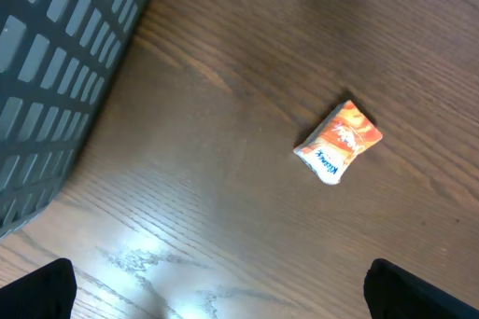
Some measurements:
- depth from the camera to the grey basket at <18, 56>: 15 centimetres
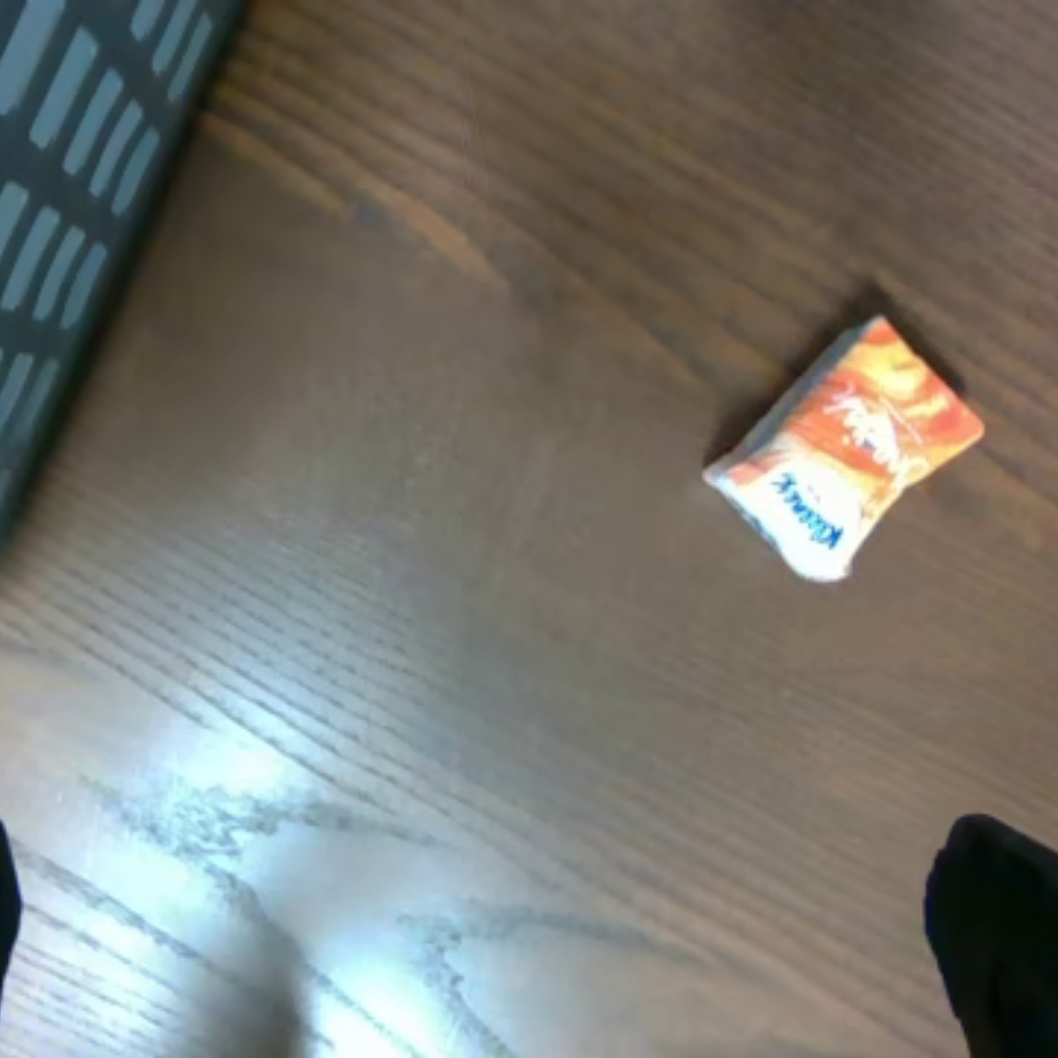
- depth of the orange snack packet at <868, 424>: 30 centimetres
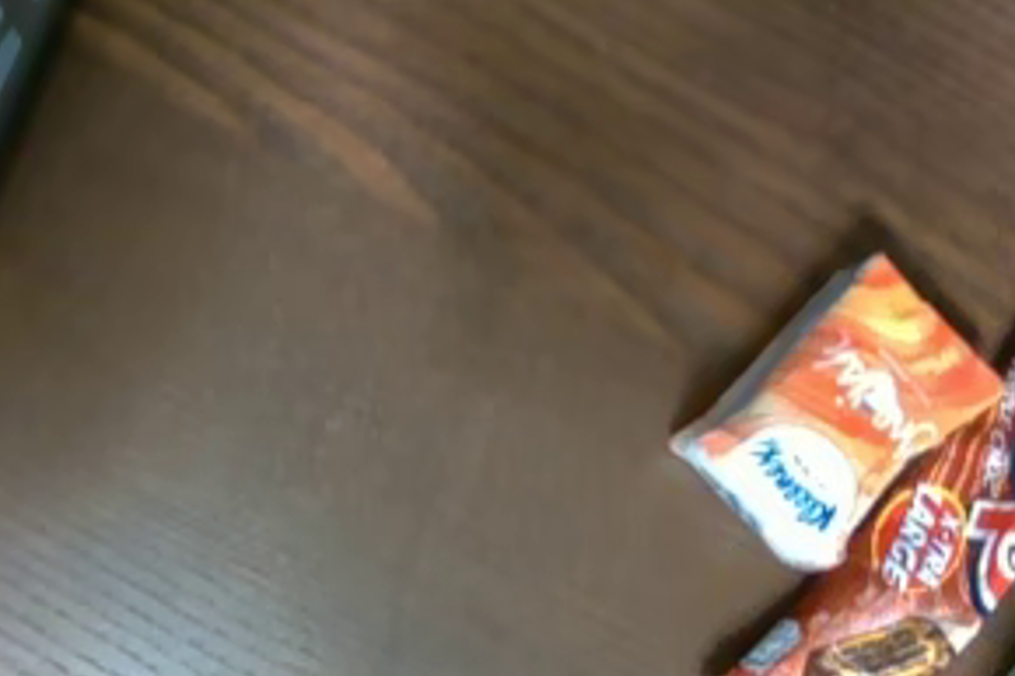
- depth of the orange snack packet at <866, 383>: 30 centimetres
